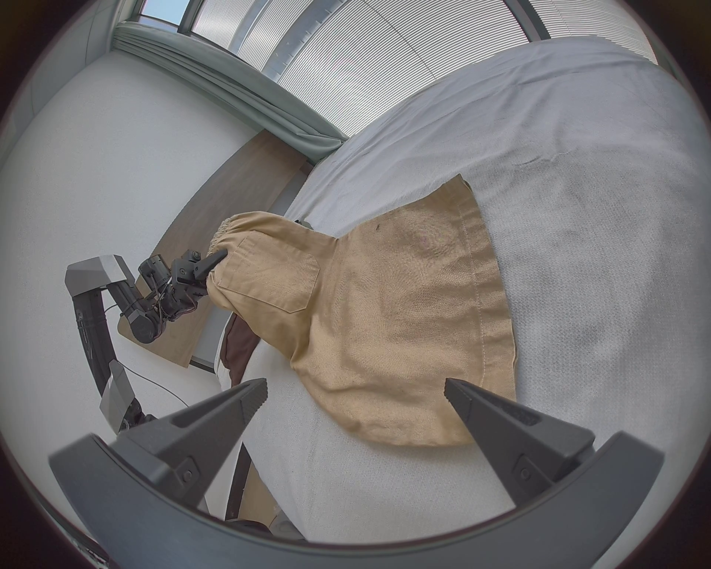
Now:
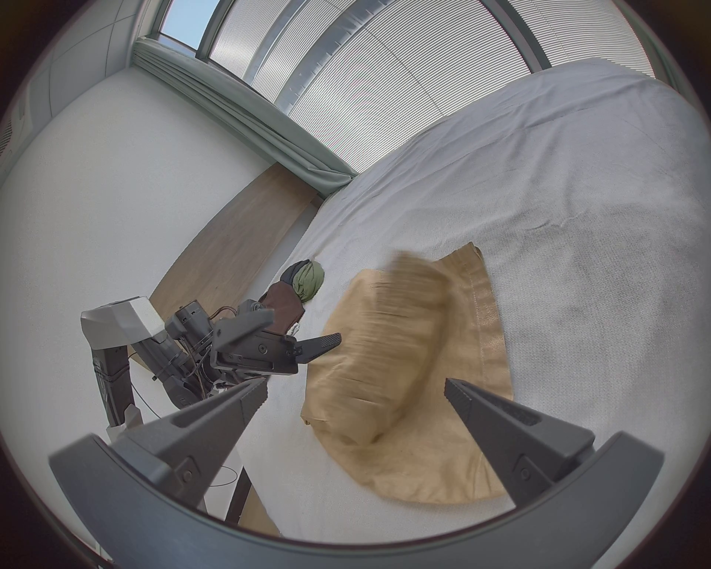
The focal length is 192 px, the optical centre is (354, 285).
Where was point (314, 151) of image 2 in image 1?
[303, 116]
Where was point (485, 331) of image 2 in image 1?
[476, 257]
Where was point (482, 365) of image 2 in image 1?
[475, 291]
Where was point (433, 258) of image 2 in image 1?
[421, 196]
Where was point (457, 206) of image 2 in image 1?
[446, 152]
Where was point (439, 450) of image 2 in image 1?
[432, 386]
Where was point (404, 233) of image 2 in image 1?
[393, 181]
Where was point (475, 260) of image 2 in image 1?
[463, 191]
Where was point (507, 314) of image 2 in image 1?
[499, 240]
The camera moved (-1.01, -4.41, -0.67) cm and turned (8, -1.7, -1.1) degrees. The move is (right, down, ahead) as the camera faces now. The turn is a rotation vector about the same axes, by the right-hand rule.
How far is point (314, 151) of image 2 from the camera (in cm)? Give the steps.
Match in image 1: (303, 116)
Lens distortion: too large to triangulate
Estimated depth: about 109.0 cm
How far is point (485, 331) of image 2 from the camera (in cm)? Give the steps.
Match in image 1: (476, 257)
Lens distortion: too large to triangulate
Estimated depth: about 15.3 cm
